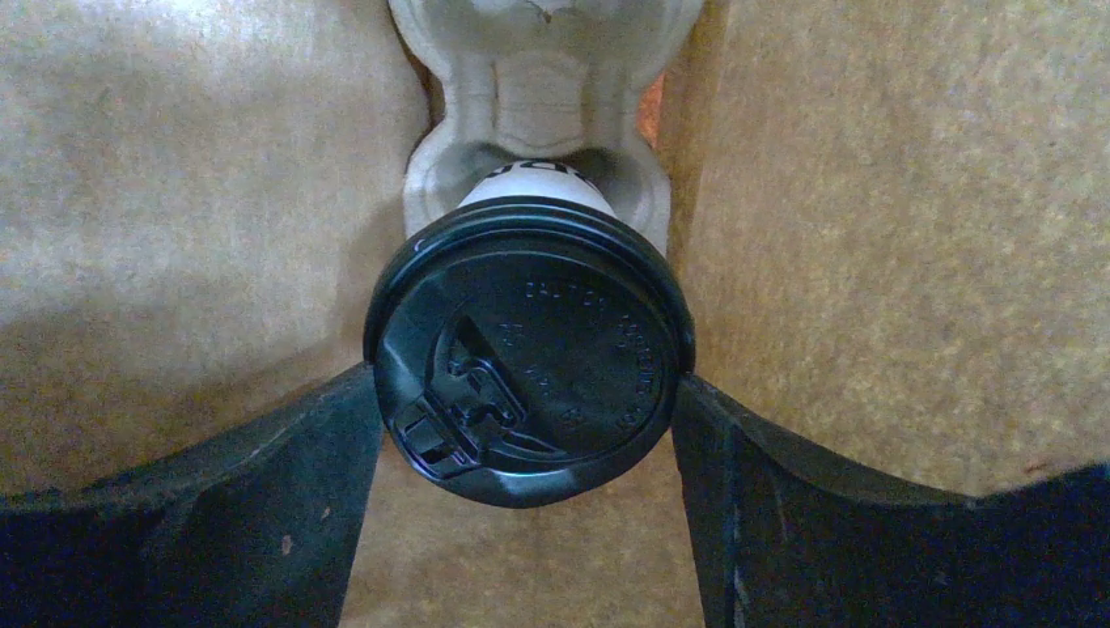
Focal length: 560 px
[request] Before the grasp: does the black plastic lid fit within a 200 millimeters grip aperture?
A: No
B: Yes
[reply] B
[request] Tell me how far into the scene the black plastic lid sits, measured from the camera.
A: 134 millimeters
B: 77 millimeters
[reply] A
